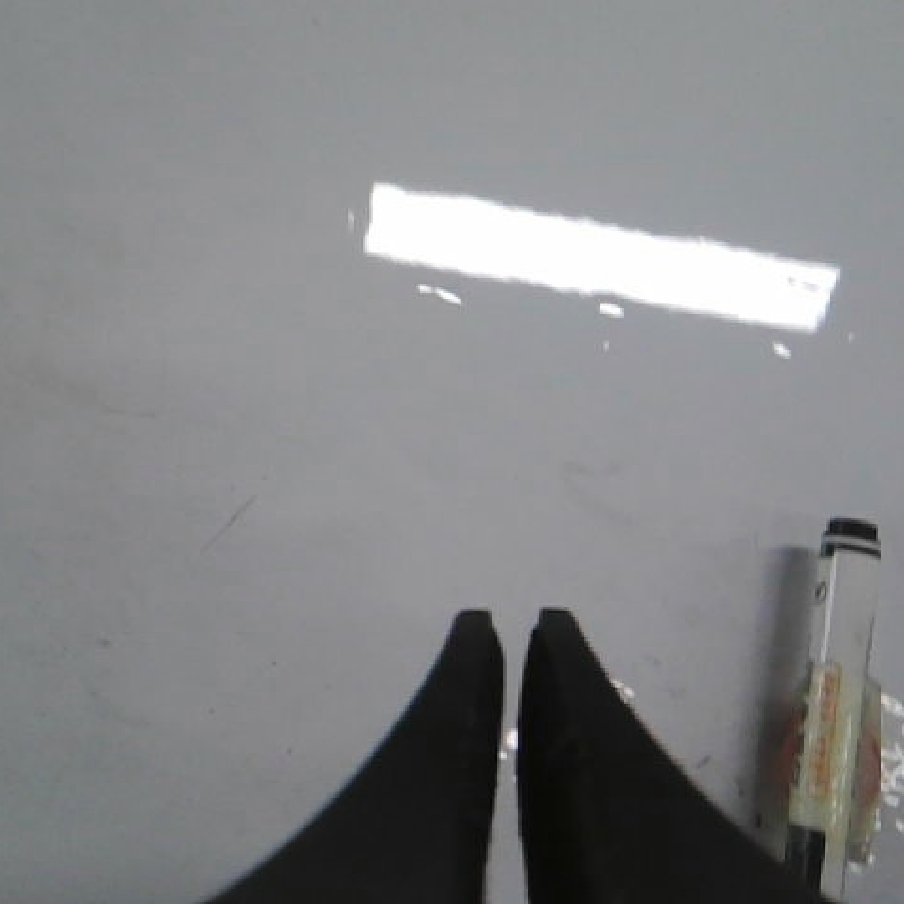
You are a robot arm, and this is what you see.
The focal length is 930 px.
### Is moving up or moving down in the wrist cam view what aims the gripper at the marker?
down

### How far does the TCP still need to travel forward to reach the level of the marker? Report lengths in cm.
roughly 9.3 cm

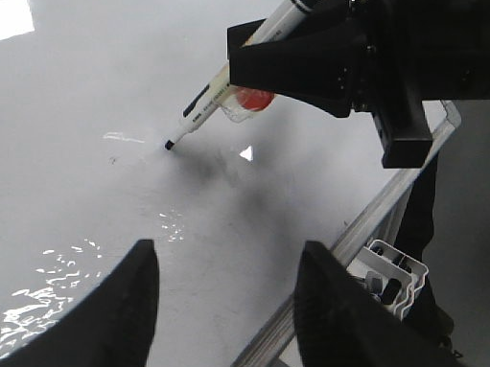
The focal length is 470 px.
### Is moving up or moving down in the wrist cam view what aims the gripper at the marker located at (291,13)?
up

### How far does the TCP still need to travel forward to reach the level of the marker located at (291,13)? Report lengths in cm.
roughly 16.3 cm

